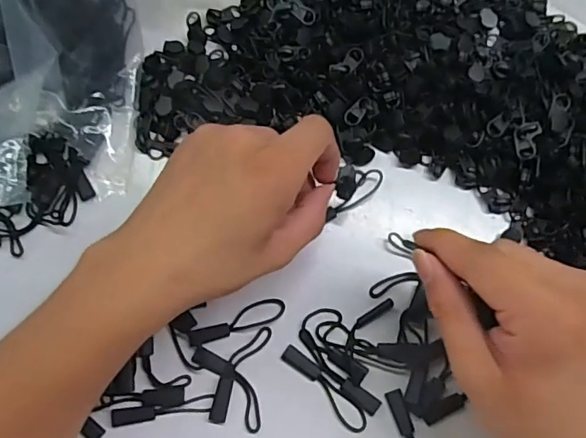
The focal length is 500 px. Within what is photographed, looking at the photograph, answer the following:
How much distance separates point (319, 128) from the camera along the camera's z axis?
0.809ft

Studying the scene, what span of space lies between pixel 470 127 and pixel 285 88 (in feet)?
0.38

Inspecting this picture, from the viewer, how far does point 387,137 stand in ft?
1.03

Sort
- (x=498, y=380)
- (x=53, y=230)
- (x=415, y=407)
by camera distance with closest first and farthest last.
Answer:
1. (x=498, y=380)
2. (x=415, y=407)
3. (x=53, y=230)

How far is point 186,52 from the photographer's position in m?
0.33

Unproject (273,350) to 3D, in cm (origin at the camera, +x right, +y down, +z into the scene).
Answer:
(-1.1, 7.7, 29.3)

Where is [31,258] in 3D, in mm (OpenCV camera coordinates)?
(-163, 25, 314)

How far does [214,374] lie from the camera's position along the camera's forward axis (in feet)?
0.95

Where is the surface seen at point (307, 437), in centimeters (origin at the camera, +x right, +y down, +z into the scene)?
(0.8, 12.3, 28.4)

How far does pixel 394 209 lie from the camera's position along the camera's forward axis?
0.32 metres

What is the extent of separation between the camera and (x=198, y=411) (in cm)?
28.6

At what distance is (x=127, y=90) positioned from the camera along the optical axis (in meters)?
0.33

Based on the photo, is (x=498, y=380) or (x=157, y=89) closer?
(x=498, y=380)

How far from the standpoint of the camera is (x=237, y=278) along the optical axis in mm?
228

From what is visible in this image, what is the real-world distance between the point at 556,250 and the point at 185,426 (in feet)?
0.78

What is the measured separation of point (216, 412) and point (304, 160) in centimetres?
15.3

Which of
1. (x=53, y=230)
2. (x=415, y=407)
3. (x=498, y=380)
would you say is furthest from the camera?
(x=53, y=230)

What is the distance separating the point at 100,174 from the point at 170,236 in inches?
4.76

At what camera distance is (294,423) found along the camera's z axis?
0.936 feet

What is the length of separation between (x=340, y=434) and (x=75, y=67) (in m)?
0.28

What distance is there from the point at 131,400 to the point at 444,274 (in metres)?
0.19

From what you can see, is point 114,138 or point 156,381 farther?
point 114,138

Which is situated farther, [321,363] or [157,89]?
[157,89]
